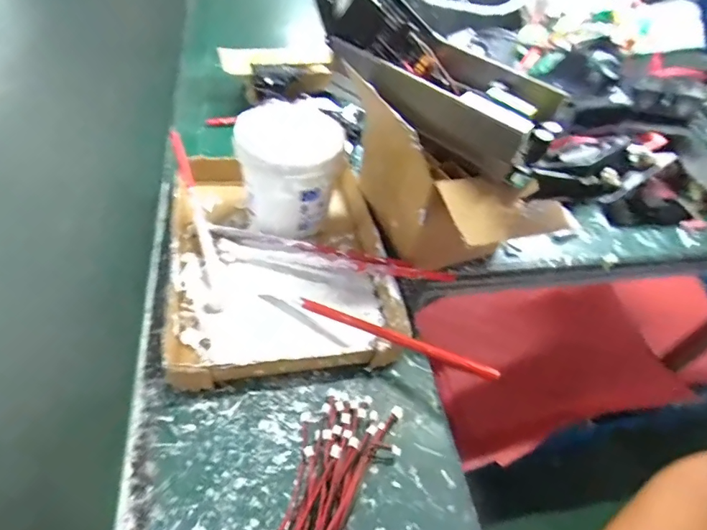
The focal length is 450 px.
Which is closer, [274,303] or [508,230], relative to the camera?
[508,230]

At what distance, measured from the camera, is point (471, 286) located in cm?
59.9

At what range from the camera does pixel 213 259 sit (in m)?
0.512

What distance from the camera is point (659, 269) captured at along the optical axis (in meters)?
0.647

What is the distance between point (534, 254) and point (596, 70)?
334 mm

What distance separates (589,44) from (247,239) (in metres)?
0.600

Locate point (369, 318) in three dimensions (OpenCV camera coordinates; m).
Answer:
(0.018, 0.059, 0.499)

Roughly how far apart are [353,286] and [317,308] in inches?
2.69

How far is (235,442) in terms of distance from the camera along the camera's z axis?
15.65 inches

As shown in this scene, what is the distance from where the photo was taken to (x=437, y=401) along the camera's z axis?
450 millimetres

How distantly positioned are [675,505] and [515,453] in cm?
54.8

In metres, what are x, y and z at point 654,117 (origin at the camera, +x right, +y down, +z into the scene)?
(0.463, -0.227, 0.696)

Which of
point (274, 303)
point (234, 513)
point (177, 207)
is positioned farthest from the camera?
point (177, 207)

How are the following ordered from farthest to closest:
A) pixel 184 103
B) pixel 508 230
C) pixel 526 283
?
pixel 184 103
pixel 526 283
pixel 508 230

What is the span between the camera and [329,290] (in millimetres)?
516

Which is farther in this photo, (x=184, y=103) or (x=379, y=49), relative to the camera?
(x=184, y=103)

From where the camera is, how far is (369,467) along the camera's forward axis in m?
0.397

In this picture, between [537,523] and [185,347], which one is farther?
[537,523]

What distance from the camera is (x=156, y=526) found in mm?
350

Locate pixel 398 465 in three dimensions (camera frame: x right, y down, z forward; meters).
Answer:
(0.040, 0.179, 0.402)

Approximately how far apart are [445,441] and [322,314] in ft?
0.561

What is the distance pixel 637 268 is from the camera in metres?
0.628

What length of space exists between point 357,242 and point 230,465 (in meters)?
0.302
